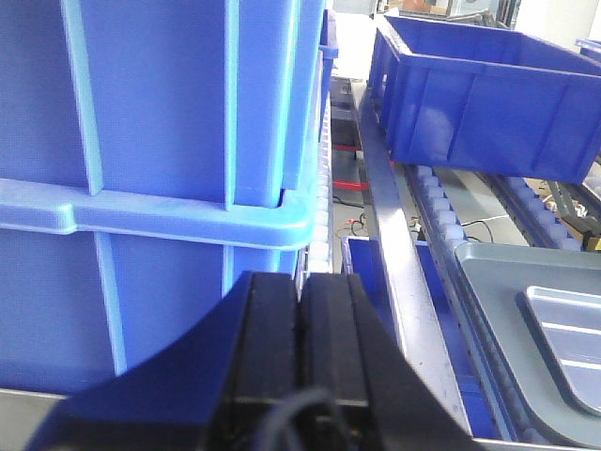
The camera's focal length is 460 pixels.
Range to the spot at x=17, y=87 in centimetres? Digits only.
22.5
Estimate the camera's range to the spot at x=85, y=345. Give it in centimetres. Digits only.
29.6
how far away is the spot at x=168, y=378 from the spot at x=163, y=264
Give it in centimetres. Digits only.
19.8
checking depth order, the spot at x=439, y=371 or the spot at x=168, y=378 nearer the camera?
spot at x=168, y=378
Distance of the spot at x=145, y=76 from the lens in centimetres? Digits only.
22.1
